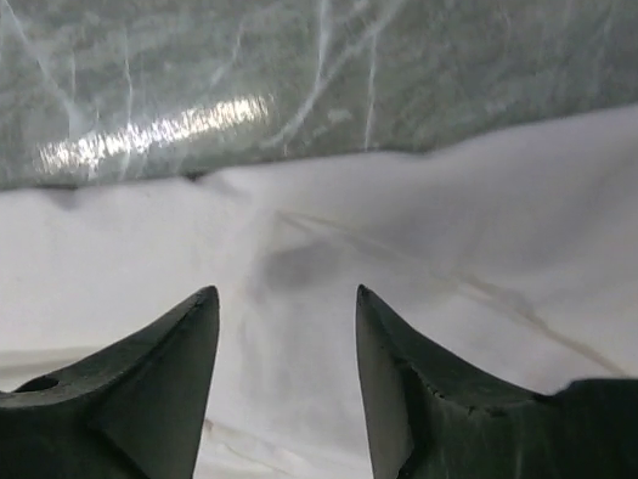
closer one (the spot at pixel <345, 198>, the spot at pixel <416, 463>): The spot at pixel <416, 463>.
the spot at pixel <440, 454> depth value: 6.1 cm.
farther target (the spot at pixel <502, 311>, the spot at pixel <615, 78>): The spot at pixel <502, 311>.
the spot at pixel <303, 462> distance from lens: 22.9 cm.
